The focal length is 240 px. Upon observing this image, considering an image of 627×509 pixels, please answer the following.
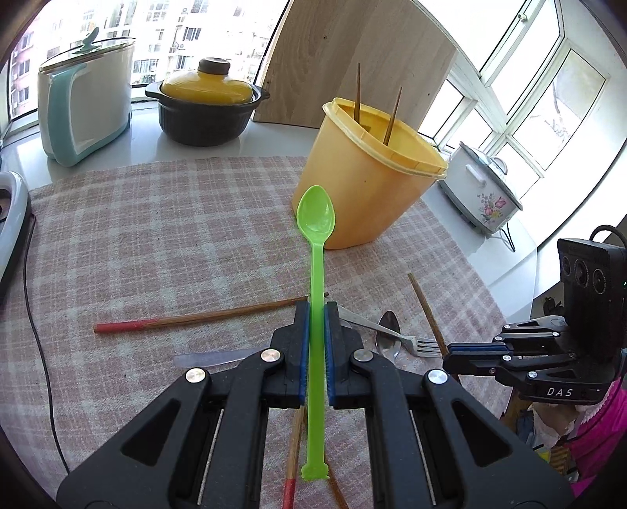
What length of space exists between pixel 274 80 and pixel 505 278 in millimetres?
711

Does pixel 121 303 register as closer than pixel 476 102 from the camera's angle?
Yes

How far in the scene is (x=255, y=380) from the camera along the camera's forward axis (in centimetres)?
6.5

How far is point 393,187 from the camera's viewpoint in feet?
0.665

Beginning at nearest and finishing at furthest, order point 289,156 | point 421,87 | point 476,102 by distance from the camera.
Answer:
point 289,156
point 421,87
point 476,102

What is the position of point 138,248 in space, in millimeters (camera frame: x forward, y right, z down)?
(181, -165, 1)

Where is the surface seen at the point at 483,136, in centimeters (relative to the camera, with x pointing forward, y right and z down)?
(122.6, 115.8, -76.5)

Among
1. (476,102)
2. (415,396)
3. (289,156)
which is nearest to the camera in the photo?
(415,396)

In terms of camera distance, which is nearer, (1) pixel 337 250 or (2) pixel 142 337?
(2) pixel 142 337

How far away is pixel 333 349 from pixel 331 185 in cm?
16.8

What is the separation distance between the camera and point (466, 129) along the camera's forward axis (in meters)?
1.087

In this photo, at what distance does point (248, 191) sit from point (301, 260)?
0.113 metres

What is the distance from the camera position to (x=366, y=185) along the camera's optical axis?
0.199 metres

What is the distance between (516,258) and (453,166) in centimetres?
46.0

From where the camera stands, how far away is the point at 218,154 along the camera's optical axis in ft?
1.015

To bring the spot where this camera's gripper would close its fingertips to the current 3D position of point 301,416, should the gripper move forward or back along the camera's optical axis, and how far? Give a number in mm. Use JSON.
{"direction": "forward", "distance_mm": 27}

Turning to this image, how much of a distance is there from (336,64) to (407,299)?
45.8 centimetres

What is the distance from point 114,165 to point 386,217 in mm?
348

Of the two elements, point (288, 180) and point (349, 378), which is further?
point (288, 180)

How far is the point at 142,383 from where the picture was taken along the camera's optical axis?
12.2 centimetres

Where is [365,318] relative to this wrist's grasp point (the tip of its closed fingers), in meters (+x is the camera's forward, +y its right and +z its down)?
(0.111, 0.053, 0.040)

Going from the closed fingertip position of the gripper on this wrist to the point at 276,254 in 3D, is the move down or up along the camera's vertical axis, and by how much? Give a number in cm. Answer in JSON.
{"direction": "up", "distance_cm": 2.8}

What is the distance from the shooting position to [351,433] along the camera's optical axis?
160 millimetres

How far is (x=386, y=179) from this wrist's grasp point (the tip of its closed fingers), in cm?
12.5

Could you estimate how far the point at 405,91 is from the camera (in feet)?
1.729

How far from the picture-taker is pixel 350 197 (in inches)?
8.42

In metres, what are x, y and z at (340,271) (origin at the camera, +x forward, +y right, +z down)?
(0.268, 0.029, 0.027)
